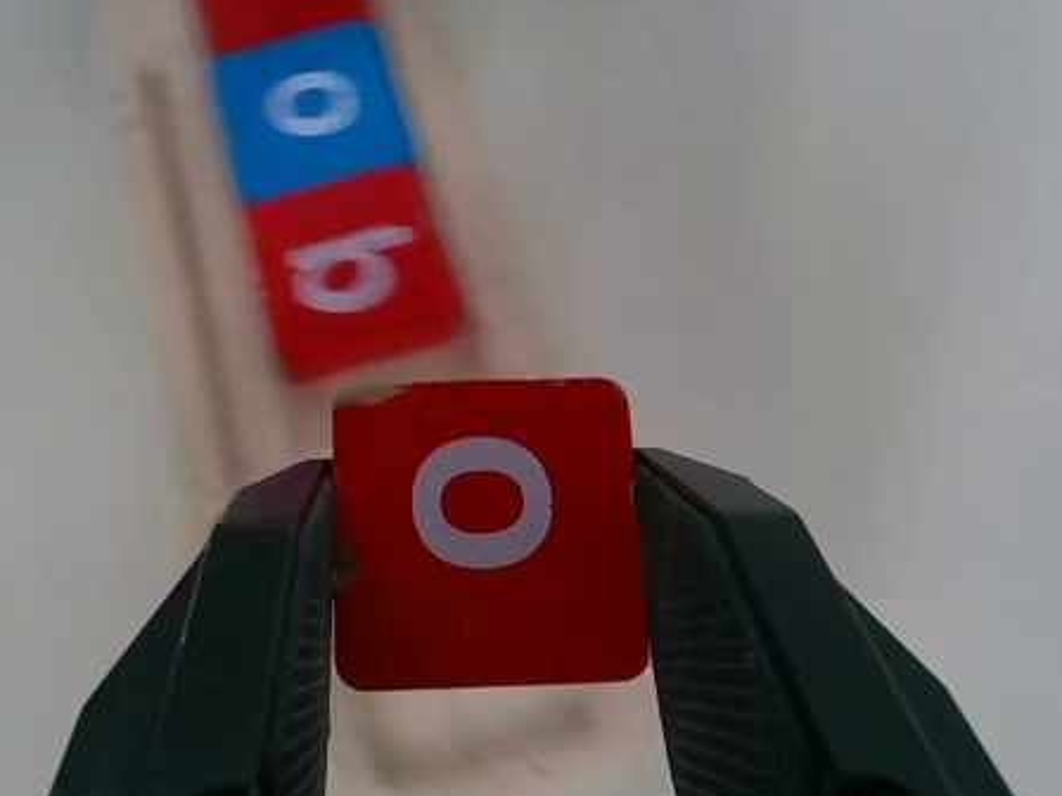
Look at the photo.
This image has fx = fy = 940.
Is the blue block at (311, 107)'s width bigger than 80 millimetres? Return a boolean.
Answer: false
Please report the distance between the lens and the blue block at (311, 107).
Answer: 6.7 inches
